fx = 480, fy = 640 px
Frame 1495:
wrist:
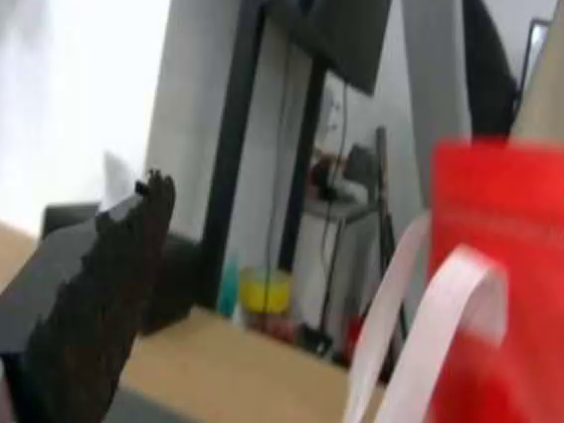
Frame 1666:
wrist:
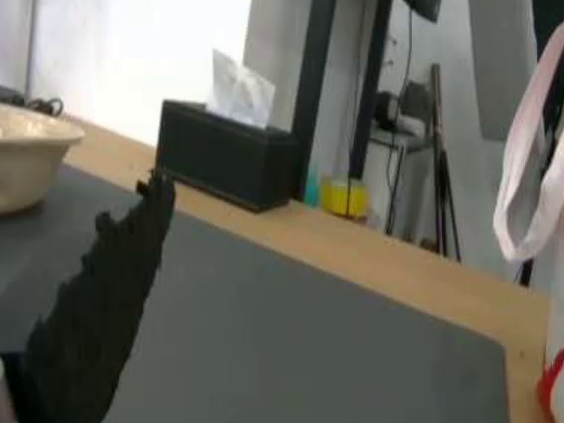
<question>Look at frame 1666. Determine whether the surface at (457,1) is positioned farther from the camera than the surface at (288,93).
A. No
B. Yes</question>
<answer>B.</answer>
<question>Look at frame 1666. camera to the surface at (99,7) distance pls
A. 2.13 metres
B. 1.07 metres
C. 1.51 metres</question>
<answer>B.</answer>
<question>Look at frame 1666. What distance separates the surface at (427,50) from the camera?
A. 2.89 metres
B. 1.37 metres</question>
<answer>A.</answer>
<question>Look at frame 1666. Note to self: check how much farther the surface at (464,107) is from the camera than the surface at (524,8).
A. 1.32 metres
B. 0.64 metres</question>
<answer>A.</answer>
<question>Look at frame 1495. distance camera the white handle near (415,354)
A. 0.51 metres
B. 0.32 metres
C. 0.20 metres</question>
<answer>C.</answer>
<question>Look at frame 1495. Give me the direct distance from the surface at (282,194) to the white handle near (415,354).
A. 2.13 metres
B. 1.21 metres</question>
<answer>B.</answer>
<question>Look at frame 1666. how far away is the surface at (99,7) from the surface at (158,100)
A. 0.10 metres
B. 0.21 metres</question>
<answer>B.</answer>
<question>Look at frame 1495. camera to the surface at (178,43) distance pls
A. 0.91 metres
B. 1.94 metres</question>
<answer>A.</answer>
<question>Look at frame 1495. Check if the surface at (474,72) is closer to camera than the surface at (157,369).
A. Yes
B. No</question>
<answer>B.</answer>
